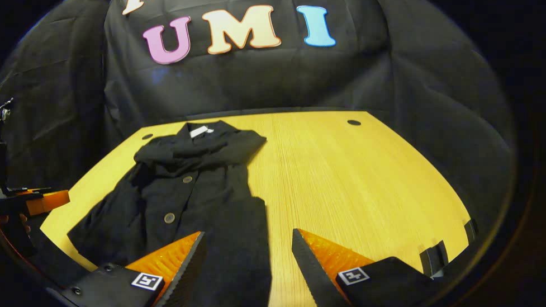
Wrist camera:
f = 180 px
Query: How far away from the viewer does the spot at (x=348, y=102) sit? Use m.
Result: ~0.930 m
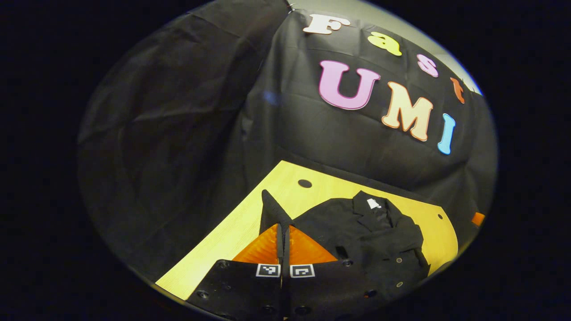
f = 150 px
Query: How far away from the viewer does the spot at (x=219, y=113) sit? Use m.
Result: ~0.505 m
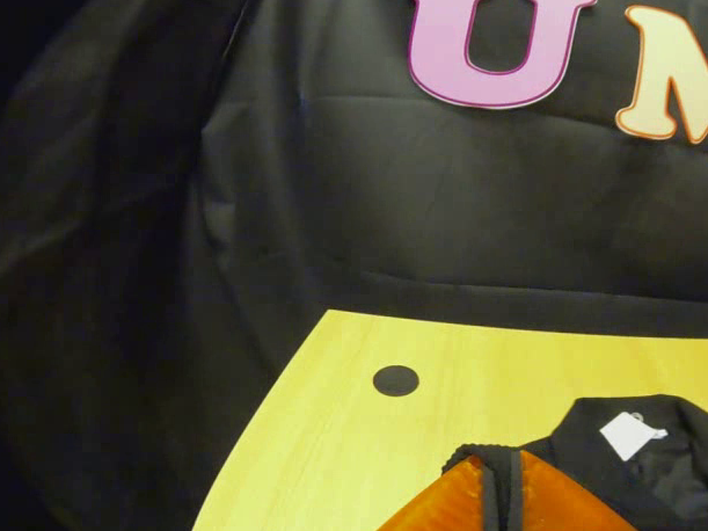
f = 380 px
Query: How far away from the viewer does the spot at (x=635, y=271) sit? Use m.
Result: ~0.505 m
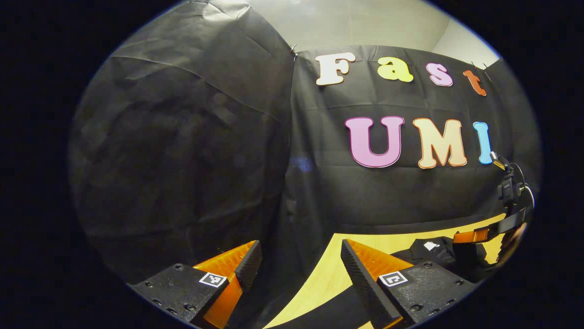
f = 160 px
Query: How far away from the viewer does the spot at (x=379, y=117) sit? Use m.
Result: ~0.733 m
